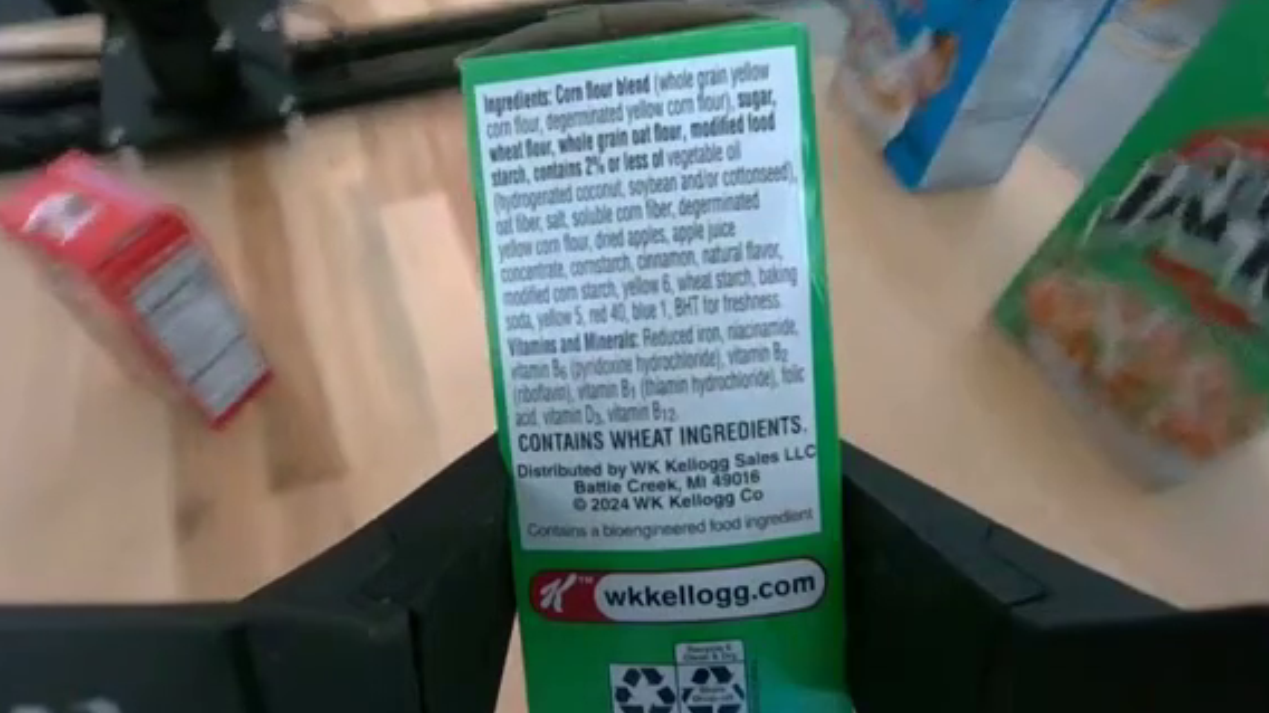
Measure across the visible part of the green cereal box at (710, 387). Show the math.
Real size ≈ 3.9 cm
Edge pixels: (497, 409), (831, 376)
Size in the image = √((831 − 497)² + (409 − 376)²) = 336 px
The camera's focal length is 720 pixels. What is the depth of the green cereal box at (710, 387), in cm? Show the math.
Distance = focal length × real size ÷ size in the image = 720 × 3.9 ÷ 336 = 8.4 cm
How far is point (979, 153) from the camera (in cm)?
27.2
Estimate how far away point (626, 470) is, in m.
0.09
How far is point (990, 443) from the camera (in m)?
0.22
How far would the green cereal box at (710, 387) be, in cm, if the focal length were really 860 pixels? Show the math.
Distance = focal length × real size ÷ size in the image = 860 × 3.9 ÷ 336 = 10.0 cm
